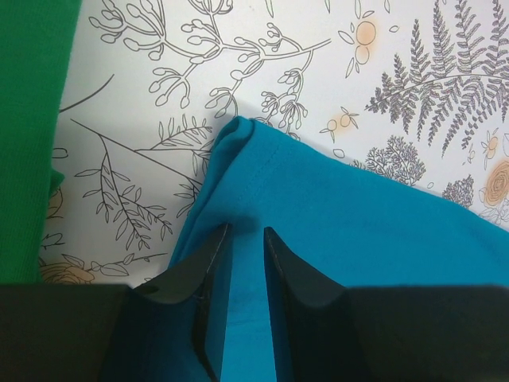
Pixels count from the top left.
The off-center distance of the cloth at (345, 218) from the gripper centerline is 5.7 cm to the right.
